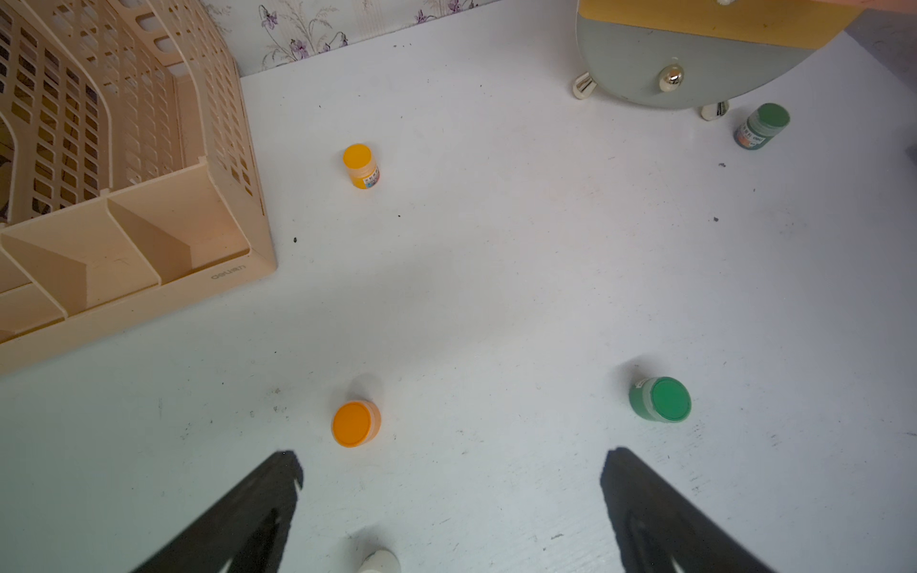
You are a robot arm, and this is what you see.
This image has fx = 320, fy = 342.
(1) Tell me the sideways offset of the orange paint can relative to the end effector.
Solution: Taken left-right from the claw, the orange paint can is located 7.8 centimeters left.
